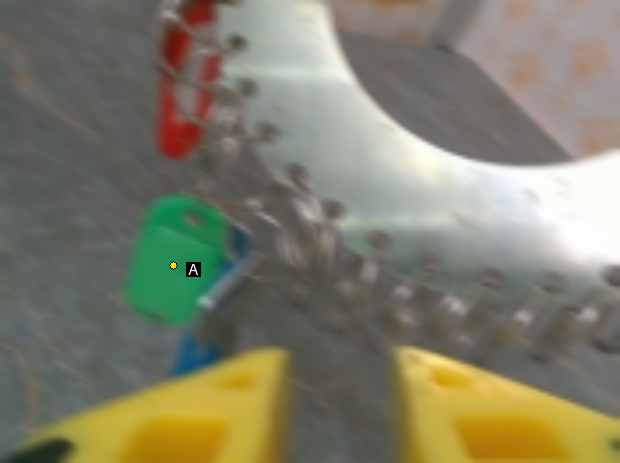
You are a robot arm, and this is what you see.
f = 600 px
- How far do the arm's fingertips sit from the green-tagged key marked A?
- ~6.4 centimetres.
